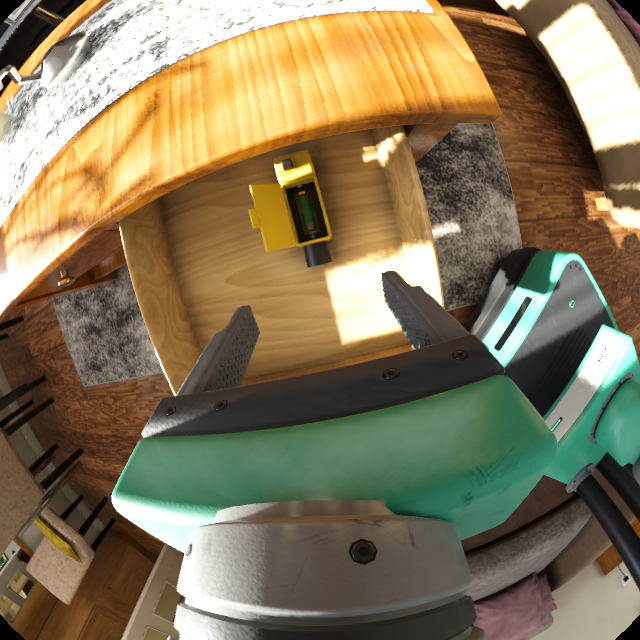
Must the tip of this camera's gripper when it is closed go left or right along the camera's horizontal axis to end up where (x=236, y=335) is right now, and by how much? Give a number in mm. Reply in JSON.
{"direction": "left", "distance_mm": 48}

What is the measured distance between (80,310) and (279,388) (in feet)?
3.656

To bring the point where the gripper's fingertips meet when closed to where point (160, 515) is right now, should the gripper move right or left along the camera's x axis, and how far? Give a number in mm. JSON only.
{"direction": "left", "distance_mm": 35}

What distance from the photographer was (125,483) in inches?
1.84

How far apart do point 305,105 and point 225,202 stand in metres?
0.232

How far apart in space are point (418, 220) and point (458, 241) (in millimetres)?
448

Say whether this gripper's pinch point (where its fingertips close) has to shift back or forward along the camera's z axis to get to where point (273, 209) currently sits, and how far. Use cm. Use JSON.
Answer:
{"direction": "forward", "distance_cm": 11.1}

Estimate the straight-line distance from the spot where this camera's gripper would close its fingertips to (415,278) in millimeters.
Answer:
208

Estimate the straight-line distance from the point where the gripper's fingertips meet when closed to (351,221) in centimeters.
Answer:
21.6

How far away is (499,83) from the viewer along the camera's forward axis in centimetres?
45.6

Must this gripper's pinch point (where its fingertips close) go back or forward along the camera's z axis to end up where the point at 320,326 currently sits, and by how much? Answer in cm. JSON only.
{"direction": "forward", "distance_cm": 21.1}

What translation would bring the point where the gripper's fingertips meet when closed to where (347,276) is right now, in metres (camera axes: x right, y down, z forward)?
(0.041, -0.051, 0.190)

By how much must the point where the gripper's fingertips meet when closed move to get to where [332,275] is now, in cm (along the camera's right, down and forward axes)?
(2.0, -5.3, 19.0)

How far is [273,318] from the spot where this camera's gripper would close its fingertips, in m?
0.222

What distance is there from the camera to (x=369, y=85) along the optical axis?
0.496ft

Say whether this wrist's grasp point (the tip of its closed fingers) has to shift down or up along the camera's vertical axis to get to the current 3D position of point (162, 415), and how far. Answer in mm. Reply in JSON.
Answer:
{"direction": "down", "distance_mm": 44}

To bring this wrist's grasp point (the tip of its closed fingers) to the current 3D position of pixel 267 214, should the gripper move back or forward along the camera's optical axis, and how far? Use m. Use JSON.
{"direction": "forward", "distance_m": 0.105}

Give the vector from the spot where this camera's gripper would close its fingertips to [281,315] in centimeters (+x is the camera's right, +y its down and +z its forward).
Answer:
(-5.7, 0.5, 20.9)

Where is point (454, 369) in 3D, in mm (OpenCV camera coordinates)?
(35, 13, 62)

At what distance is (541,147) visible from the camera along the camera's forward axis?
1.666ft
